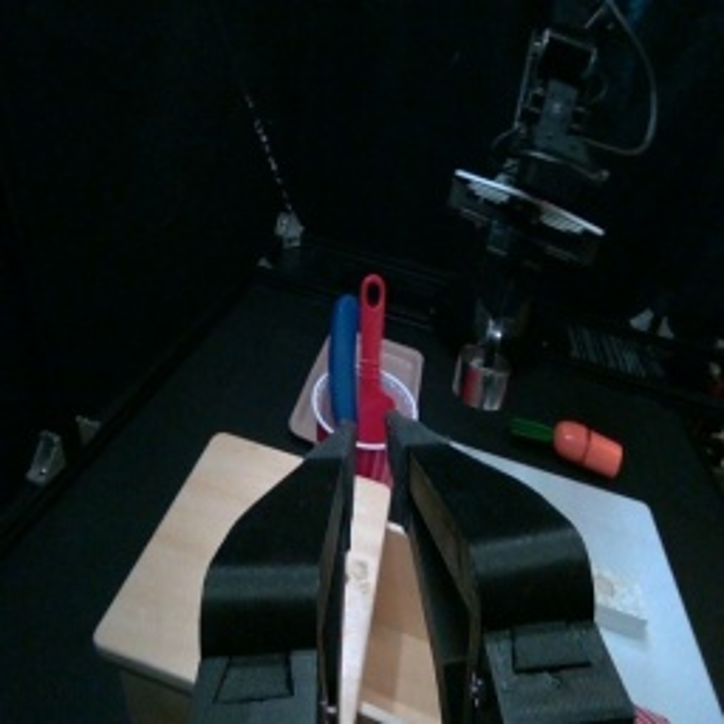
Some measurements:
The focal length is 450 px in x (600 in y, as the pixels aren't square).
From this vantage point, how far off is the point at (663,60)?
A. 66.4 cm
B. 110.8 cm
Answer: A.
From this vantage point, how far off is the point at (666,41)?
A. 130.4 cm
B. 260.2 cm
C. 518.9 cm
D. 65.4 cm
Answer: D.
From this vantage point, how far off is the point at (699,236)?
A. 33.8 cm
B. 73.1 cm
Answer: B.
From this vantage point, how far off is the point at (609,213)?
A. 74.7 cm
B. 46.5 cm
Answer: A.
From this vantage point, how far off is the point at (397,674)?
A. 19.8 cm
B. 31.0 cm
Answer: B.
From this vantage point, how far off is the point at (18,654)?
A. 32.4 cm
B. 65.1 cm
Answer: A.
